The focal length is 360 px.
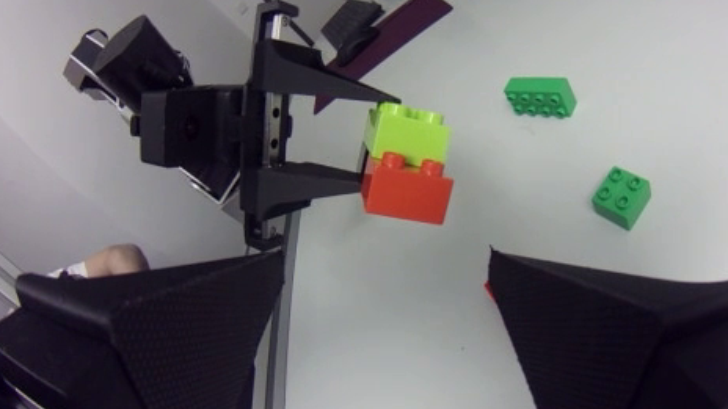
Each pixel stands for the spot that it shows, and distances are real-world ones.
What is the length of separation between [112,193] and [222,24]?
5.922 ft

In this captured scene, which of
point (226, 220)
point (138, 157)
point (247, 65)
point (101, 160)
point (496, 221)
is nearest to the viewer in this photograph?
point (496, 221)

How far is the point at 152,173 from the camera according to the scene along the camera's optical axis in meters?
1.36

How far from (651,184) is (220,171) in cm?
46.7

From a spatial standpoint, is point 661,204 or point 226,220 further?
point 226,220

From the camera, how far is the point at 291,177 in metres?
0.20

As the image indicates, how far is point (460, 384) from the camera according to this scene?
21.8cm

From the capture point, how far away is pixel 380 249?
0.35 metres

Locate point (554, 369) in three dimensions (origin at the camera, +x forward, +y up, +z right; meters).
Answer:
(0.071, -0.041, 0.044)

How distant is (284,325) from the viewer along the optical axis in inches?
14.93

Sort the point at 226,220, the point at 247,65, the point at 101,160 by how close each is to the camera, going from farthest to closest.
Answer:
the point at 247,65, the point at 226,220, the point at 101,160

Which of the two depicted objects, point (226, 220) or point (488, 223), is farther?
point (226, 220)

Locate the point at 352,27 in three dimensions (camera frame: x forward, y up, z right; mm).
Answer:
(876, 473, -38)

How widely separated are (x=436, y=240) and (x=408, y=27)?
53.0 cm

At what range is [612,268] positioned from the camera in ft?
0.61

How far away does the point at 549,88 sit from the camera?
0.26m

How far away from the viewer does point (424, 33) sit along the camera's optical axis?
0.59 m

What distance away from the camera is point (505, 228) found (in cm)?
26.5

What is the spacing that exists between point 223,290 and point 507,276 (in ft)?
0.26

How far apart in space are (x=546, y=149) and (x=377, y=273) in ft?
0.63

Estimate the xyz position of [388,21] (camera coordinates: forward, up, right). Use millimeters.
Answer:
(776, 439, 53)

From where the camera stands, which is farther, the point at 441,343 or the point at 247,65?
the point at 247,65

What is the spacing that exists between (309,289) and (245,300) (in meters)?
0.32
